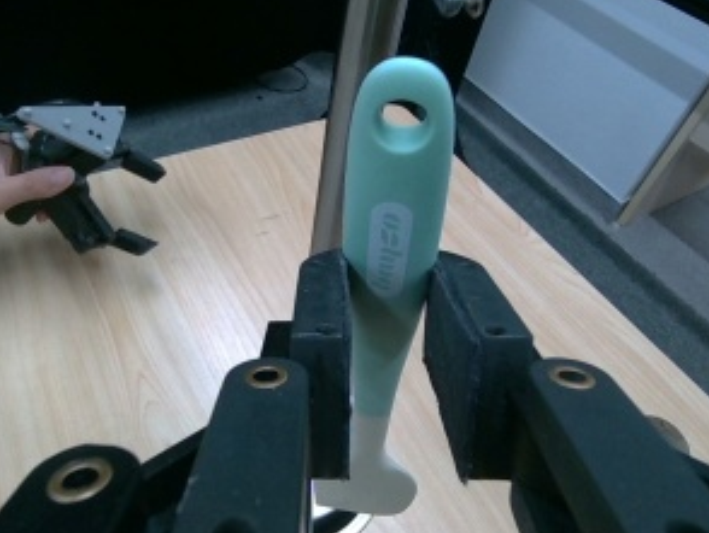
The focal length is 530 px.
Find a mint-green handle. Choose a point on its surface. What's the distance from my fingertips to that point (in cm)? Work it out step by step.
Where the fingertips would meet: at (382, 290), depth ≈ 11.2 cm
Mint-green handle: at (396, 153), depth ≈ 8.5 cm
Forward = object depth - fingertip depth = 8.5 - 11.2 = -2.7 cm
Right of the fingertips ≈ 0.0 cm
Down from the fingertips ≈ -2.4 cm
Distance = √(forward² + right² + down²) = √((-2.7)² + 0.0² + (-2.4)²) = 3.6 cm
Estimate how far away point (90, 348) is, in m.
0.467
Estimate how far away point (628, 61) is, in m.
1.395
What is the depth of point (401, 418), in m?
0.458
